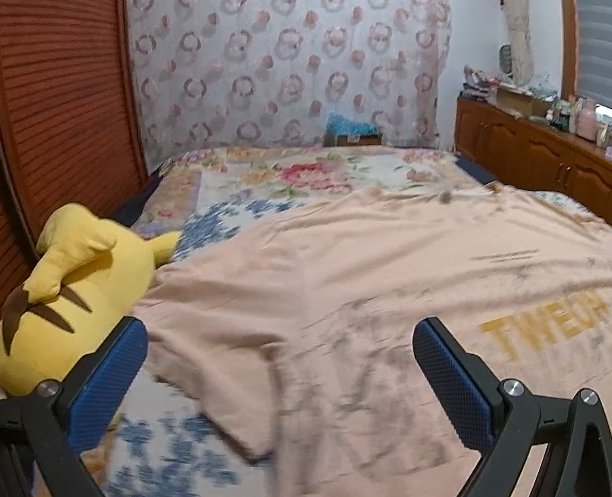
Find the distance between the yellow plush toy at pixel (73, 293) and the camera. 38.0 centimeters
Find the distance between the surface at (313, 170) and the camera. 126.5 centimeters
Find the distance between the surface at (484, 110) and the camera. 177.2 centimeters
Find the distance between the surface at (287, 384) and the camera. 18.7 centimeters
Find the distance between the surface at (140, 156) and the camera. 112.7 centimeters
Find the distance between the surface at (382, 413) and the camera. 17.0 centimeters
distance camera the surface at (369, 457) 14.6 centimeters
